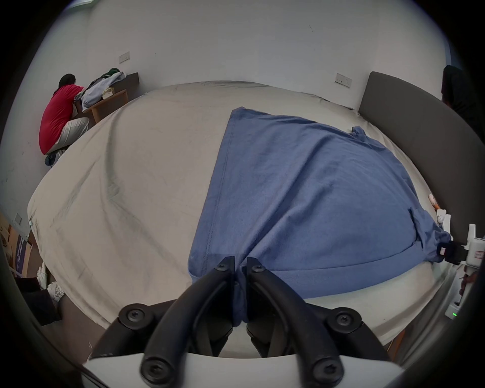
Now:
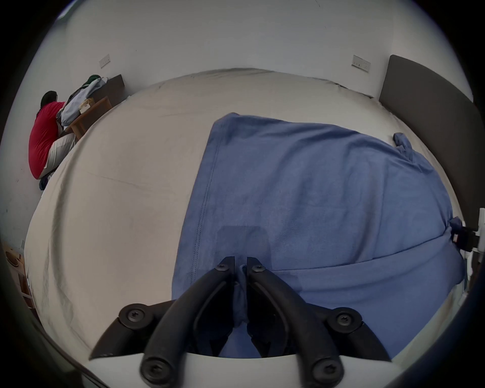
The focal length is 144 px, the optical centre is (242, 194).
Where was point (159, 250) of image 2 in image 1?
[211, 147]
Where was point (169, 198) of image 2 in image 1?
[214, 134]
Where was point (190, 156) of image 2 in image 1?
[221, 123]
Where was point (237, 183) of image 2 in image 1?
[247, 131]
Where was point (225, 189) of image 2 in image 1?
[242, 132]
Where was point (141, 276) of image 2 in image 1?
[200, 156]
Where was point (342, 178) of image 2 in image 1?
[298, 135]
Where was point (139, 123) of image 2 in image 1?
[174, 108]
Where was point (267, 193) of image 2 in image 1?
[260, 134]
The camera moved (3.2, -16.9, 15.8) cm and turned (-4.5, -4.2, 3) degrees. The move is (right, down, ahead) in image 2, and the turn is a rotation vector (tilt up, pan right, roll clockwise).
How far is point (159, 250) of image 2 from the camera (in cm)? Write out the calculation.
In image 1: (211, 147)
Lens distortion: too large to triangulate
Depth ≈ 11.8 cm
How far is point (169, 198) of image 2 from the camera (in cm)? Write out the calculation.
In image 1: (214, 134)
Lens distortion: too large to triangulate
Depth ≈ 15.2 cm
